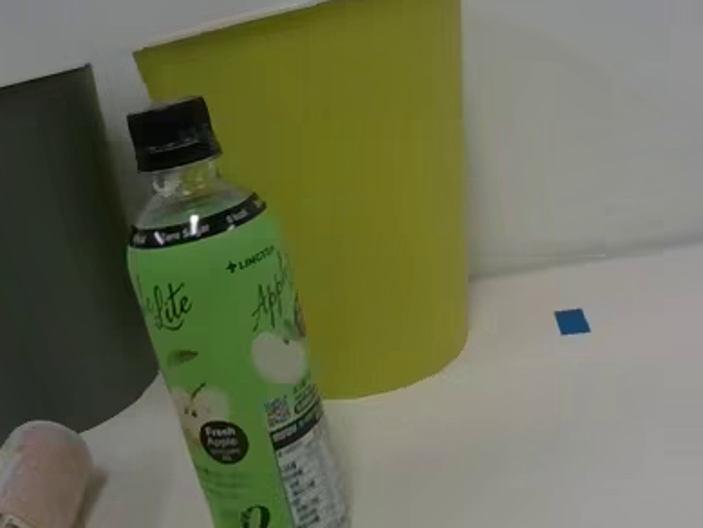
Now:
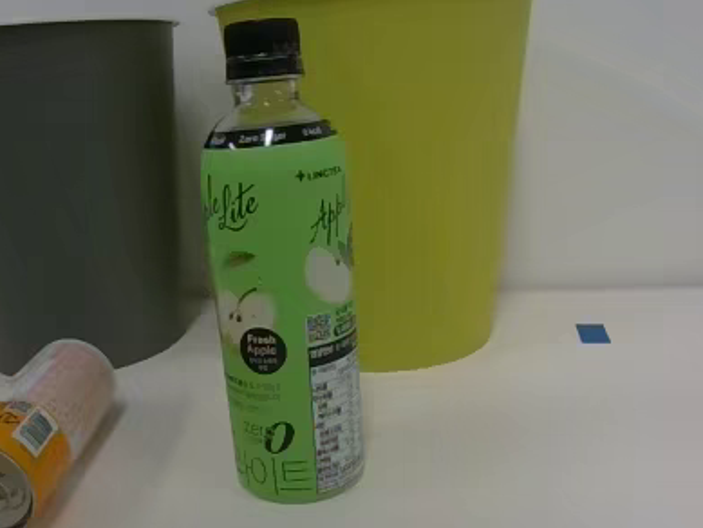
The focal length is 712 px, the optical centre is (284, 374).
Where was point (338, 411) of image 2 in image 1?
[312, 484]
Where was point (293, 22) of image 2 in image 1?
[199, 101]
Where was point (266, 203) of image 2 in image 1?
[200, 300]
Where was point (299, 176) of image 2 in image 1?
[229, 267]
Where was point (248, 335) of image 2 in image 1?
[206, 428]
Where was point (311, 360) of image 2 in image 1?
[275, 444]
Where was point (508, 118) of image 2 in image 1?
[453, 122]
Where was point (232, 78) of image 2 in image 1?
[144, 170]
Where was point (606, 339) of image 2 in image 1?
[585, 327]
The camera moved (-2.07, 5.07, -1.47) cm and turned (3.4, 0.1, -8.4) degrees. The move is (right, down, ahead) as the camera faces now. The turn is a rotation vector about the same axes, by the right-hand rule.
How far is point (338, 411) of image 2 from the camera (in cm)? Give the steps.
In image 1: (312, 484)
Lens distortion: small
Without the rotation = (312, 484) rotated by (-3.4, -0.1, 8.4) degrees = (291, 530)
Disparity in y = 530 − 411 = 119 px
Pixels from centre = 530 − 374 = 156 px
Depth = (focal length × move down − pixels from centre × move ahead) / disparity = (712 × 5.07 − 156 × (-1.47)) / 119 = (3609.84 − (-229.32)) / 119 = 3839.16 / 119 = 32.3 cm
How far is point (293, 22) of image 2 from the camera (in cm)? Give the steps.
In image 1: (199, 101)
Lens distortion: small
Without the rotation = (199, 101) rotated by (-3.4, -0.1, 8.4) degrees = (236, 139)
Disparity in y = 139 − 22 = 117 px
Pixels from centre = 139 − 374 = -235 px
Depth = (focal length × move down − pixels from centre × move ahead) / disparity = (712 × 5.07 − (-235) × (-1.47)) / 117 = (3609.84 − 345.45) / 117 = 3264.39 / 117 = 27.9 cm
